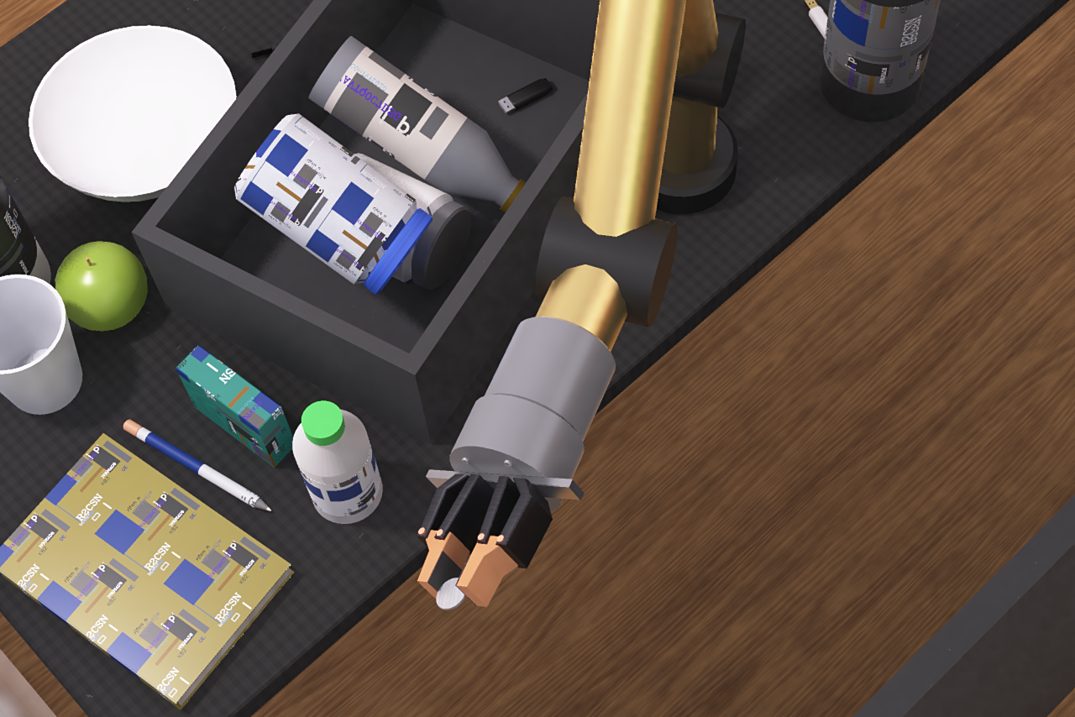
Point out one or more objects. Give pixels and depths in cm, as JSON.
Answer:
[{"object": "cup", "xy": [28, 339], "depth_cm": 148.6}, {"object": "bowl", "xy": [128, 111], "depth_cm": 160.8}]

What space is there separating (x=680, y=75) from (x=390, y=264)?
0.263 metres

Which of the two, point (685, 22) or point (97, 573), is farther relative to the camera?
point (97, 573)

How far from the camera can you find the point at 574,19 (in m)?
1.536

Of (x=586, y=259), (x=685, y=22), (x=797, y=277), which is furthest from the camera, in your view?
(x=797, y=277)

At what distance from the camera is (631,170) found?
3.826ft

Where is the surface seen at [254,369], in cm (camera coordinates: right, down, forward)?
(-23.1, 0.9, 148.6)

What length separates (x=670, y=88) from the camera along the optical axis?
3.833 feet

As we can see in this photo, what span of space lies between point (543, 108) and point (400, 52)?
5.68 inches

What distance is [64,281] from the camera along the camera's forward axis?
4.800 feet

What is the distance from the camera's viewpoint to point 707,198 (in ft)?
4.977

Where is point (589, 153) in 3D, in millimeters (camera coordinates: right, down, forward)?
(33, -132, 1174)

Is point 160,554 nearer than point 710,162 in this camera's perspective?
Yes

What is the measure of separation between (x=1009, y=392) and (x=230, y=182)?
3.681 feet

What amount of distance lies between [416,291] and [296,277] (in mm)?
103

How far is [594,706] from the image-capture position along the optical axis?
206.6 cm

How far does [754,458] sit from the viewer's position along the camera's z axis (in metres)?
2.200

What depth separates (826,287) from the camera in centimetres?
230.6
